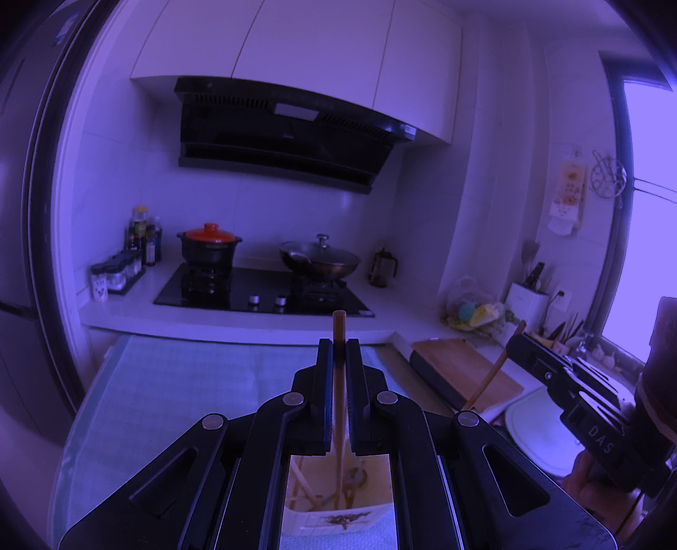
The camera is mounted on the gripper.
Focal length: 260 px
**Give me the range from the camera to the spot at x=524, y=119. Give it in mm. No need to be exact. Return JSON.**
{"value_mm": 707}

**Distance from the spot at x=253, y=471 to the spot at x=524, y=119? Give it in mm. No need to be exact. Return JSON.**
{"value_mm": 1246}

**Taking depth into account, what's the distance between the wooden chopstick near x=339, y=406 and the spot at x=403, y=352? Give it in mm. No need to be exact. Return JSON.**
{"value_mm": 724}

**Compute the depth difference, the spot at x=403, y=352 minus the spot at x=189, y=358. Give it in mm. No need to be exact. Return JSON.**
{"value_mm": 224}

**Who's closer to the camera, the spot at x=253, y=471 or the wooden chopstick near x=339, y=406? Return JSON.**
{"value": "spot at x=253, y=471"}

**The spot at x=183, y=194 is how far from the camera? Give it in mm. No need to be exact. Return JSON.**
{"value_mm": 975}

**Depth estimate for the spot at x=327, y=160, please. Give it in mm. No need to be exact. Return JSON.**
{"value_mm": 1014}

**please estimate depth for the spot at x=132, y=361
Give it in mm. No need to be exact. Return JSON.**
{"value_mm": 475}

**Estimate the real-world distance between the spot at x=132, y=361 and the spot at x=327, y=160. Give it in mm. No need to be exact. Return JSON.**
{"value_mm": 998}

